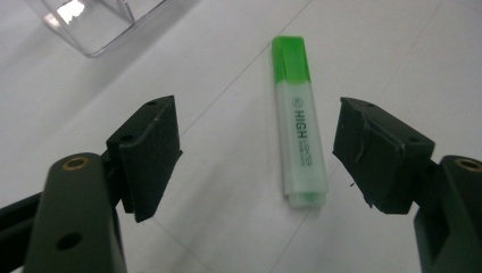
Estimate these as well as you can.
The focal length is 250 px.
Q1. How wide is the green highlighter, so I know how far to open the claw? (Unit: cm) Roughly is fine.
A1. ~2 cm

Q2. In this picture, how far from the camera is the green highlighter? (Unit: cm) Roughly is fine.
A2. ~15 cm

